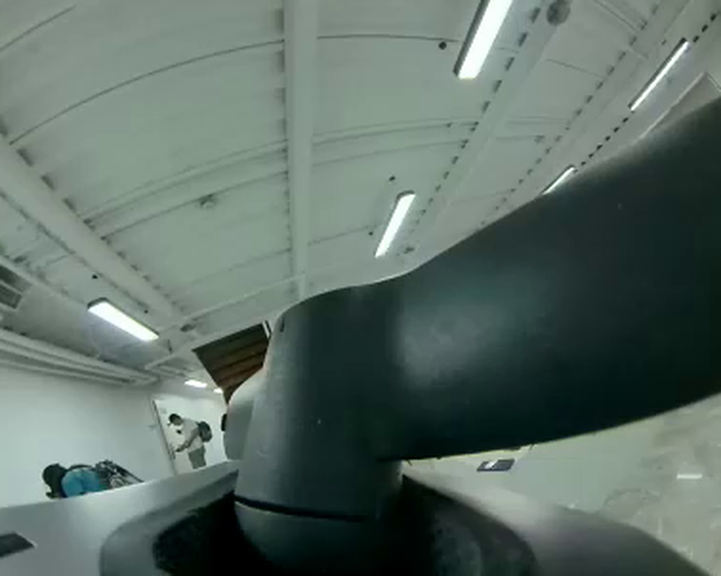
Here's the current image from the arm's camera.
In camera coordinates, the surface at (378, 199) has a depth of 3.31 meters.
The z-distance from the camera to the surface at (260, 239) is 2.93 meters.
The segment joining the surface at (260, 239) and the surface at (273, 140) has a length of 1.20 meters.
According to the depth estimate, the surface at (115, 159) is 1.38 meters from the camera.
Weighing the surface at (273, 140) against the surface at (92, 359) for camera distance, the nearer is the surface at (273, 140).
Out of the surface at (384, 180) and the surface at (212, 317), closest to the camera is the surface at (384, 180).
